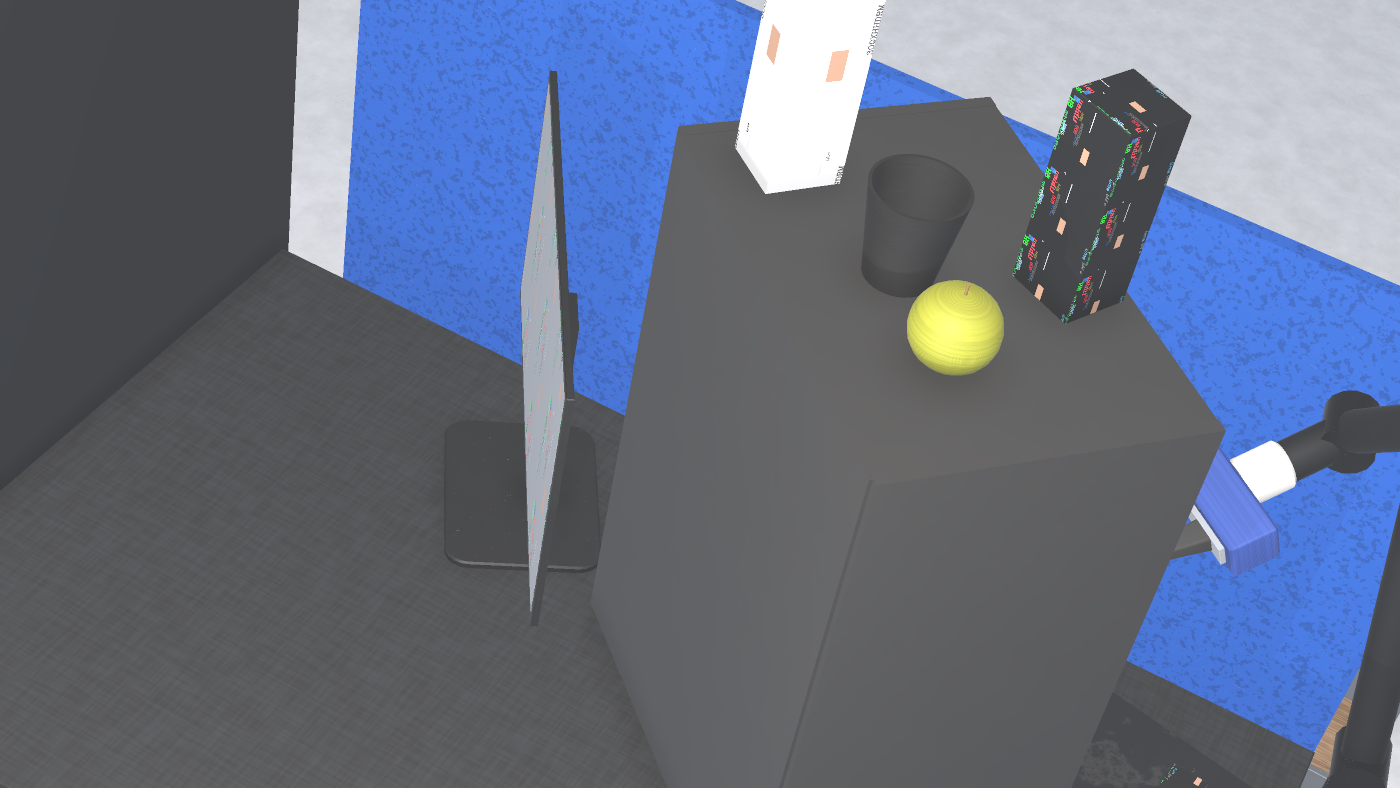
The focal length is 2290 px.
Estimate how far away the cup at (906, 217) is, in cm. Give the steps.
Real span ≈ 11.7 cm
Opposite edges: (872, 286), (935, 159)
Span in the image = √((935 − 872)² + (286 − 159)²) = 142 px
Distance from the camera = focal length × real span / span in the image = 2290 × 11.7 / 142 = 188.7 cm
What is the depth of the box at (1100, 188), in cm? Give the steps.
Real span ≈ 21.0 cm
Opposite edges: (1054, 313), (1142, 76)
Span in the image = √((1142 − 1054)² + (313 − 76)²) = 253 px
Distance from the camera = focal length × real span / span in the image = 2290 × 21.0 / 253 = 190.1 cm
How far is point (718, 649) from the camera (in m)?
2.088
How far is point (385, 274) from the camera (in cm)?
297.7
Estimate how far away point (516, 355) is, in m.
2.945
